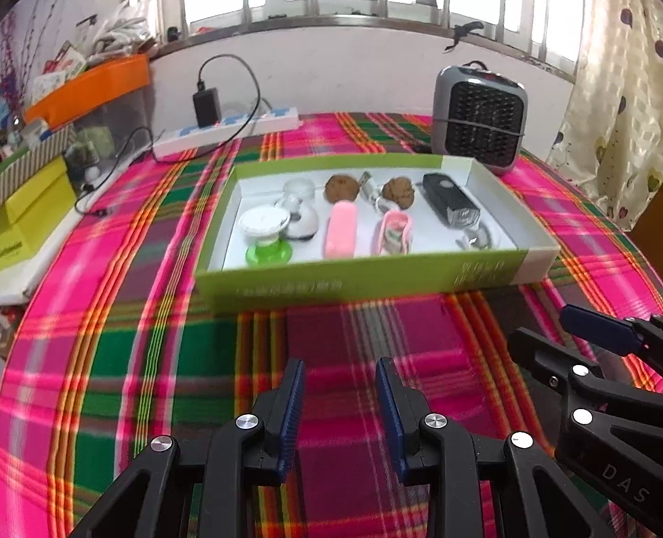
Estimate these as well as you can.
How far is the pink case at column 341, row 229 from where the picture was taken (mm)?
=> 185 mm.
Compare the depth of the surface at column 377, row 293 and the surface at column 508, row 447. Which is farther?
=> The surface at column 377, row 293.
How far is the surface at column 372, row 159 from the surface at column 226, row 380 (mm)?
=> 220 mm.
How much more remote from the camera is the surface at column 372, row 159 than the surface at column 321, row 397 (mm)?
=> 124 mm.
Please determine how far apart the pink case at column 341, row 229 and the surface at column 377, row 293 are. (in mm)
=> 48 mm.
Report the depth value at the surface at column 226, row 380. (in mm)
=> 137 mm.
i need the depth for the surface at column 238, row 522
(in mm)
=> 39 mm.
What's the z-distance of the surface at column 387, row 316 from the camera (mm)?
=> 165 mm.
